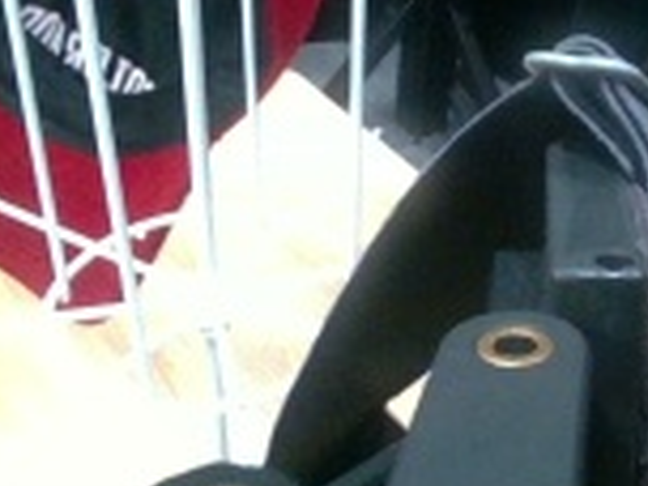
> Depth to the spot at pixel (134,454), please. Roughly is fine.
53cm.
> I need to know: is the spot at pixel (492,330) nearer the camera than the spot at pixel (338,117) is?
Yes.
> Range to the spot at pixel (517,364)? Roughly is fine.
7cm.
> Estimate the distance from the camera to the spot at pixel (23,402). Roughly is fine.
56cm.
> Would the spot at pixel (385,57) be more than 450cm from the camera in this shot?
No.
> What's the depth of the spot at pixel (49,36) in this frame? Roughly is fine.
40cm.
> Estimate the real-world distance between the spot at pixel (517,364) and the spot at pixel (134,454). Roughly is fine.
49cm.
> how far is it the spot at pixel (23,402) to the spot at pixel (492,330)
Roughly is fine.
52cm.
